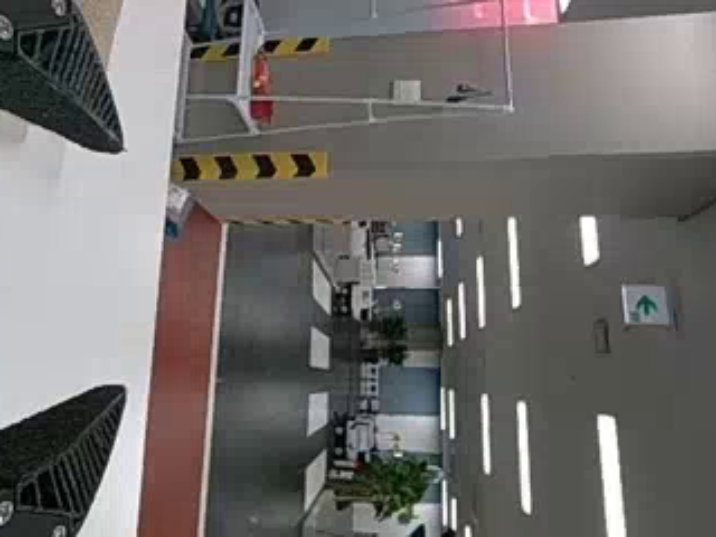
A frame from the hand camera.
Query: Can you tell whether the small white label at (647, 312) is broader than 1.6 feet?
Result: nope
Query: For this image, determine the depth of the small white label at (647, 312). Roughly is fine.
Result: about 9 feet
